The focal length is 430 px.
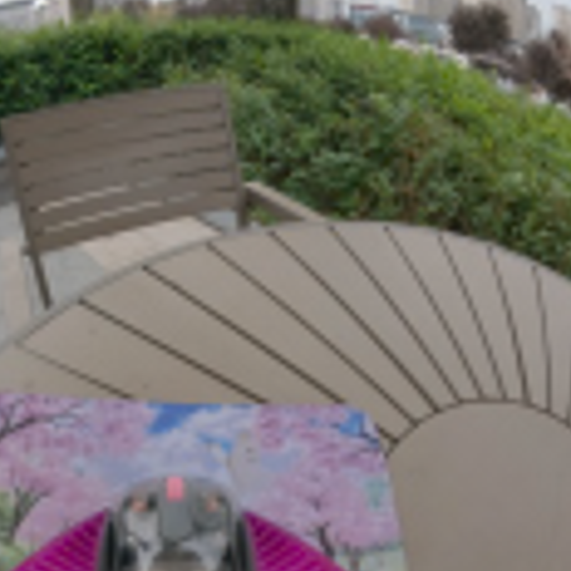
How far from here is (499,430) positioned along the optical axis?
0.924 feet

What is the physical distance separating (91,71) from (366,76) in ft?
6.596

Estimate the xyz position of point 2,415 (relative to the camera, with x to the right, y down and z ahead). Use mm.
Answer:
(-187, 84, 233)

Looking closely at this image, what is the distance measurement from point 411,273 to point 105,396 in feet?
1.075

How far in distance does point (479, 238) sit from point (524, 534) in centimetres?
174.3

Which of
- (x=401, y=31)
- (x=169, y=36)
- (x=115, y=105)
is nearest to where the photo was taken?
(x=115, y=105)

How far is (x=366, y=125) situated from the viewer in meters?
2.135

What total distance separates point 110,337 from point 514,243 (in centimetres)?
171.4

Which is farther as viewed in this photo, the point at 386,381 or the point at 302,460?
the point at 386,381

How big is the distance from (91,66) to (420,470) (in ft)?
11.408

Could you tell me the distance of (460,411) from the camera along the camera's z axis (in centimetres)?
29.5

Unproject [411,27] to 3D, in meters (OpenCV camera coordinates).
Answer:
(2.174, -3.986, 5.475)

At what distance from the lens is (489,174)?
1.745m

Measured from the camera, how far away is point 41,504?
7.44 inches

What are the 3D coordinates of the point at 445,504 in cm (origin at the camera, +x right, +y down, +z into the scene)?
(10.6, 12.6, 22.8)

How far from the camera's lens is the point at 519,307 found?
42.9 cm

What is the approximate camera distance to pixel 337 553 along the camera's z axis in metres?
0.195

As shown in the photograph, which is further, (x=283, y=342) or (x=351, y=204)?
(x=351, y=204)

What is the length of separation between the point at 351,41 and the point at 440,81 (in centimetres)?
86.0

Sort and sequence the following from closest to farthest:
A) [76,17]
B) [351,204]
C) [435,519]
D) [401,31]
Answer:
[435,519], [351,204], [76,17], [401,31]

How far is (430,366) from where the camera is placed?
33.2cm

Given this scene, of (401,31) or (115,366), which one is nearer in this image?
(115,366)

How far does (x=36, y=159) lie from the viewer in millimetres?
732
